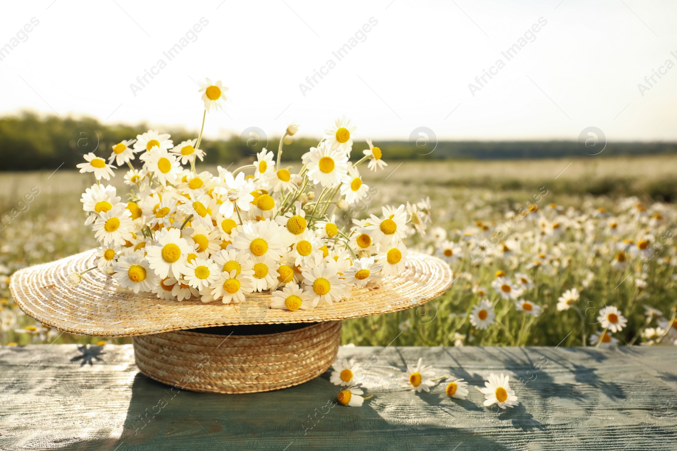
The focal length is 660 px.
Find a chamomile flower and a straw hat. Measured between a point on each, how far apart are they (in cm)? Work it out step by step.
Chamomile flower: pixel (228, 288), depth ≈ 56.5 cm
Straw hat: pixel (186, 314), depth ≈ 54.9 cm
Offset across the image ≈ 3.8 cm
Depth offset = 56.5 − 54.9 = 1.6 cm
Distance = √(offset across the image² + depth offset²) = √(3.8² + 1.6²) = 4.1 cm
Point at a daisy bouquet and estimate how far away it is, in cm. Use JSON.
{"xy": [240, 220], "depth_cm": 59.0}
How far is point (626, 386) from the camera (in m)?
0.709
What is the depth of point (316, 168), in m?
0.598
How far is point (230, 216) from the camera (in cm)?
60.3
